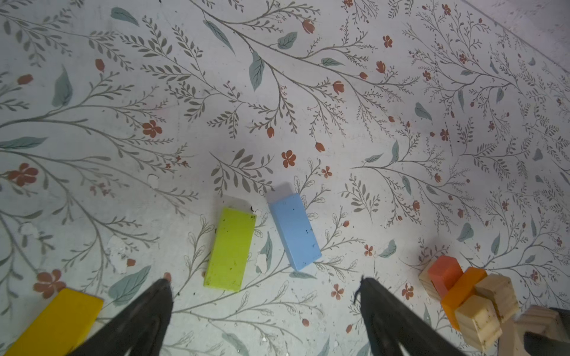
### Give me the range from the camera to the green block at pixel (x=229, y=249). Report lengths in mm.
about 167 millimeters

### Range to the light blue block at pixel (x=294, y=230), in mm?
about 185 millimeters

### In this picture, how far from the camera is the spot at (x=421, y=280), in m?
about 0.232 meters

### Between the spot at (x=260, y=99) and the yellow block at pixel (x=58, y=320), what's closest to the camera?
the yellow block at pixel (x=58, y=320)

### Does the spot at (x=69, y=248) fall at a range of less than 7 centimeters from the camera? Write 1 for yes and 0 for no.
0

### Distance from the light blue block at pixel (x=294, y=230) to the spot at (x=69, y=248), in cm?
about 17.6 centimeters

